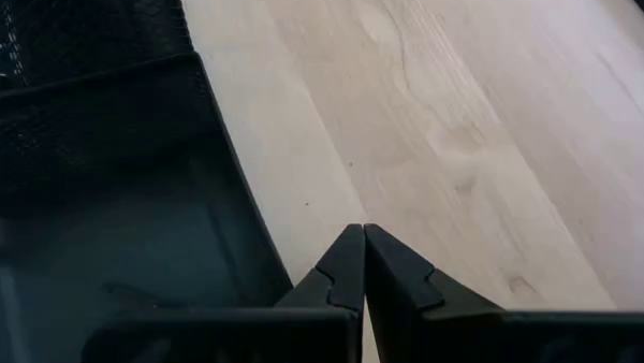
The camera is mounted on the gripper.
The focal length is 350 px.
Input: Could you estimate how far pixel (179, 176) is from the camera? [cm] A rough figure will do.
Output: 15 cm
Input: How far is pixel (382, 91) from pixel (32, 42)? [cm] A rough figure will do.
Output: 16 cm
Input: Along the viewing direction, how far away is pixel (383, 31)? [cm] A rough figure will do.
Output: 19 cm
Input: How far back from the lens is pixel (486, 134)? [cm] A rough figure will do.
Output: 18 cm
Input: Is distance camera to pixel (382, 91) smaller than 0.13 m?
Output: no
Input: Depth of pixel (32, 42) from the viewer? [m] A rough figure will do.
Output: 0.15 m
